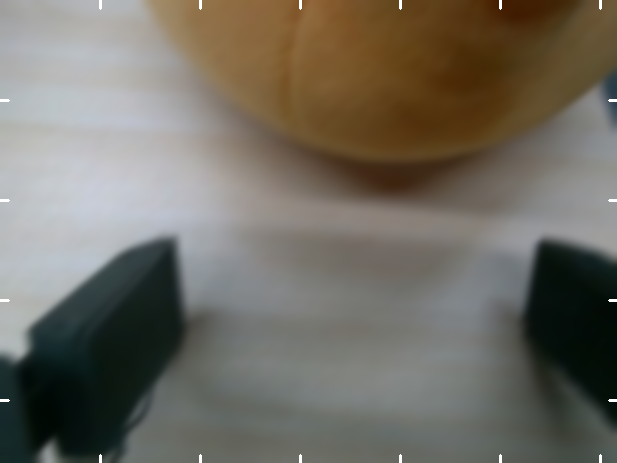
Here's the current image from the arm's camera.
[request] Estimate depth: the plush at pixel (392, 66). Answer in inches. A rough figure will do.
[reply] 3 inches
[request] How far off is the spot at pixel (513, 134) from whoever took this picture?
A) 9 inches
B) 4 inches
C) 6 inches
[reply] B
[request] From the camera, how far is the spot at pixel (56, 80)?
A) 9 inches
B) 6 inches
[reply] B
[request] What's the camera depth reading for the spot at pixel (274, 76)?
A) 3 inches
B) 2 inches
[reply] A
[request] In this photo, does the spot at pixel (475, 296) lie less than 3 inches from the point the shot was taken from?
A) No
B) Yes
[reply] A
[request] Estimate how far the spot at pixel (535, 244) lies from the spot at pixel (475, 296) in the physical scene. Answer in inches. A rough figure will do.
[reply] 1 inch
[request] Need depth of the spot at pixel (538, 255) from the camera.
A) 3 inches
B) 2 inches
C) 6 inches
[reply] A
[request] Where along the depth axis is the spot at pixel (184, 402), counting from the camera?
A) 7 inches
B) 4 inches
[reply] B
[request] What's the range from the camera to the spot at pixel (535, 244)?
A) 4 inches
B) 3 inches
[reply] A
